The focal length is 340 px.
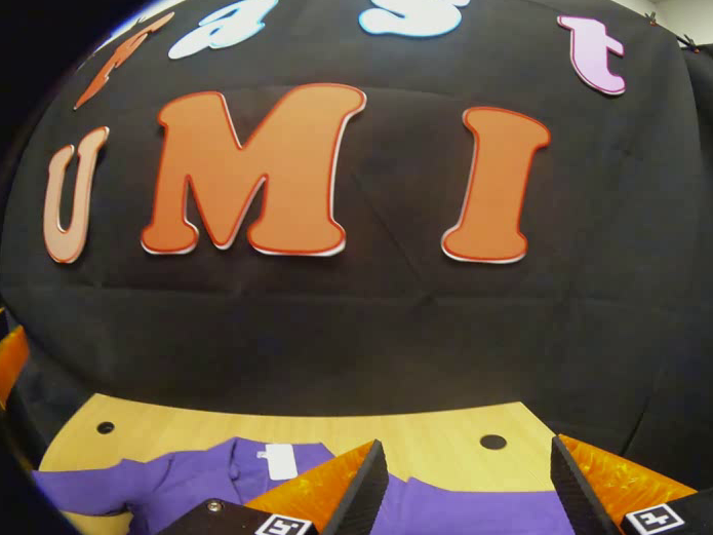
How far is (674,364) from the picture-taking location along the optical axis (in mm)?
513

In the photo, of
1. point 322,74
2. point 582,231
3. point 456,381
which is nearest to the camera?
point 322,74

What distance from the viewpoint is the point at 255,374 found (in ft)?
1.943

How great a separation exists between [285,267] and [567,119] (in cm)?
59.6

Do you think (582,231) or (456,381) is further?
(456,381)

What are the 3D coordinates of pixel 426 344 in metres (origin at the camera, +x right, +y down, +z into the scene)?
(0.127, 0.163, 0.587)

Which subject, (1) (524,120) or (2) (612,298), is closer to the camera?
(1) (524,120)

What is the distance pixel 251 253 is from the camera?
528 millimetres

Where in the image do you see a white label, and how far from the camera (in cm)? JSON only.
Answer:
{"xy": [278, 460], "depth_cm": 45.6}

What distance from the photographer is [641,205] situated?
50.4 centimetres

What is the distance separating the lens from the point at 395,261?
1.778ft

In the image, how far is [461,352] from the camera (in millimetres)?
595

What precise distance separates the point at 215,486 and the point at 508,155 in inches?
30.22

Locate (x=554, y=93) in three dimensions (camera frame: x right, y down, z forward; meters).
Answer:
(0.333, -0.397, 0.462)

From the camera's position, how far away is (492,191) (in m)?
0.512

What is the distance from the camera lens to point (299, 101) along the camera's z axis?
0.469 metres

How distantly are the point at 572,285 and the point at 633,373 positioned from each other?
0.369 m

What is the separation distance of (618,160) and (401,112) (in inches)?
18.04
